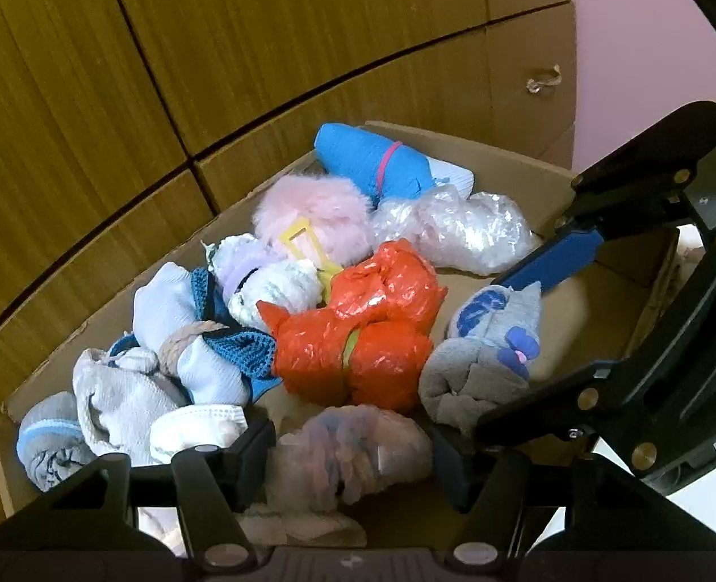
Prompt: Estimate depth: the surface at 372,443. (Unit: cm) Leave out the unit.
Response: 12.3

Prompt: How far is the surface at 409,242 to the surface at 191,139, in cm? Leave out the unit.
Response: 13.2

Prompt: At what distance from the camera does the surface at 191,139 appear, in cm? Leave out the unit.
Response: 20.7

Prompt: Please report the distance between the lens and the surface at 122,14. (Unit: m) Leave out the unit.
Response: 0.145

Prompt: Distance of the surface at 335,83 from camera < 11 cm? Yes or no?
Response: no

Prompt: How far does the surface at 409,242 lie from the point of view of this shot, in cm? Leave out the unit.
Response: 20.0

